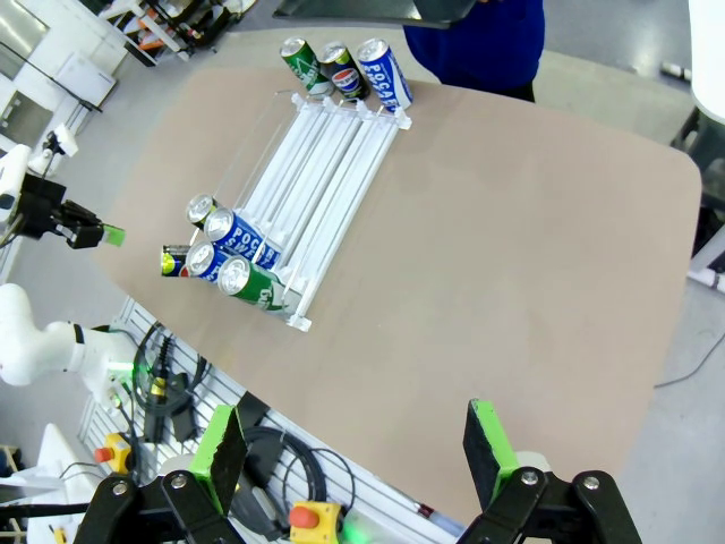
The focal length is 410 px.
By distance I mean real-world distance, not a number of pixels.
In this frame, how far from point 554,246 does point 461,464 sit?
0.998 ft

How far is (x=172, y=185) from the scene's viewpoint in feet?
2.756

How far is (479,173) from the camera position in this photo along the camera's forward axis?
1.871ft

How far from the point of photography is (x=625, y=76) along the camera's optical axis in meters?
1.399

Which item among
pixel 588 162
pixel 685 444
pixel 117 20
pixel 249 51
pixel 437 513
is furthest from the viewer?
pixel 117 20

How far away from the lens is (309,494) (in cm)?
67.3

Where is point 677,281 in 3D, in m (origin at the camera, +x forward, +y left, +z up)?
(0.427, -0.407, 0.002)

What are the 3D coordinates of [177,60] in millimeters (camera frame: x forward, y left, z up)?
(2765, 1506, 1798)

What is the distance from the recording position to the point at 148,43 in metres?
2.651

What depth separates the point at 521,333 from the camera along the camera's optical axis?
0.492 meters

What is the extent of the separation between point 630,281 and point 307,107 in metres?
0.620

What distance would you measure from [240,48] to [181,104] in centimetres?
192.9

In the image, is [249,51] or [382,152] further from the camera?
[249,51]

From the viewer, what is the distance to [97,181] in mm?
2689

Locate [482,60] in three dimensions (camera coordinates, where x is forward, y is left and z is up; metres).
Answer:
(0.692, -0.226, 0.427)

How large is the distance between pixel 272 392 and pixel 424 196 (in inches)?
14.54

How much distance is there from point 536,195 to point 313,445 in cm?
56.0

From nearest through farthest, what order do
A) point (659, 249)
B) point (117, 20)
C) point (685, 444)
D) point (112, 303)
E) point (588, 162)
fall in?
point (659, 249)
point (588, 162)
point (685, 444)
point (112, 303)
point (117, 20)

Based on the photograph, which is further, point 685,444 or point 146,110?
point 146,110

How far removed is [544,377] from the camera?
466 millimetres

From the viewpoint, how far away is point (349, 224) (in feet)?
2.064

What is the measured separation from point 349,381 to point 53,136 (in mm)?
510

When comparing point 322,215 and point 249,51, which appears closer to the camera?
point 322,215
